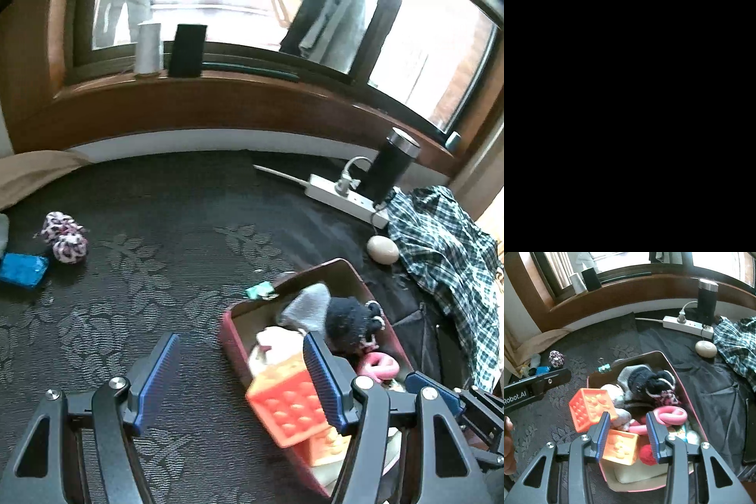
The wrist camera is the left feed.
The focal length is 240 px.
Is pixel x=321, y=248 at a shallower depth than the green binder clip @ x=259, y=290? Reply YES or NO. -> NO
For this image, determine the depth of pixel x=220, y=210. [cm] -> Around 36.7 centimeters.
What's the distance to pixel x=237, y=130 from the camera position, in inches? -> 17.7 inches, roughly.
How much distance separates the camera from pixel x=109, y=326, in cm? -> 22.7 centimeters, roughly.
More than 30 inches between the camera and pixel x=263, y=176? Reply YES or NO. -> NO
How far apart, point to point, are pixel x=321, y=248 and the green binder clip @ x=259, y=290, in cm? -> My estimate is 18.3 centimeters.
